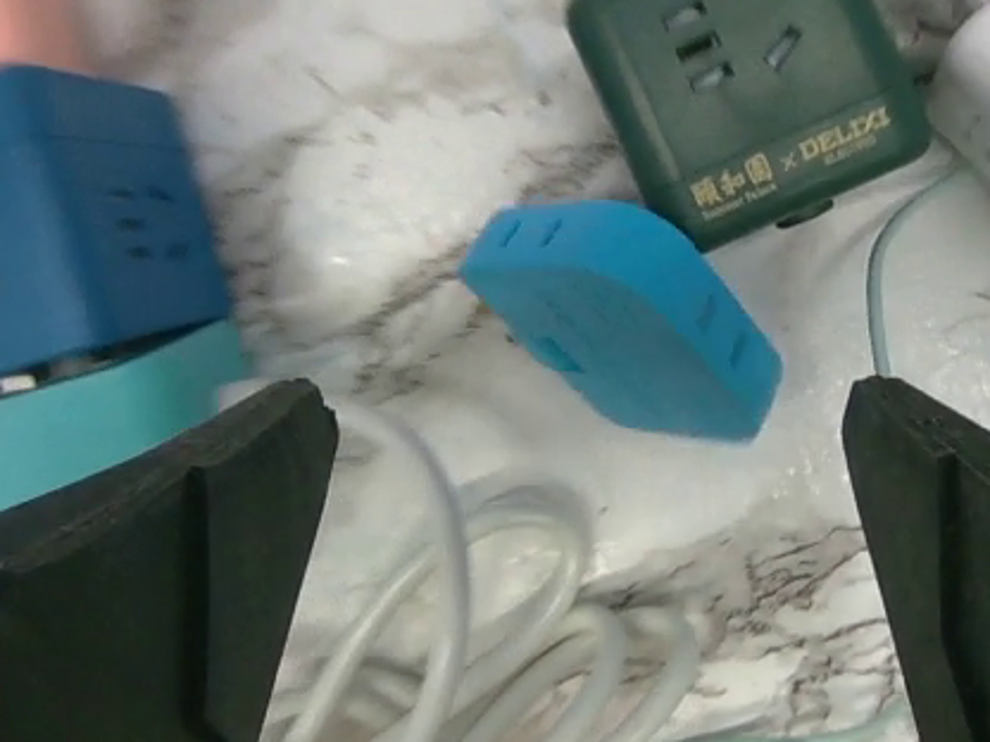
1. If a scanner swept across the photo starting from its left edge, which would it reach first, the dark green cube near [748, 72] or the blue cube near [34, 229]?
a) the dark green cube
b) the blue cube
b
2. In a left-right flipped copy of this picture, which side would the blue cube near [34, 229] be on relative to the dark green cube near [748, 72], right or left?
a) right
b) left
a
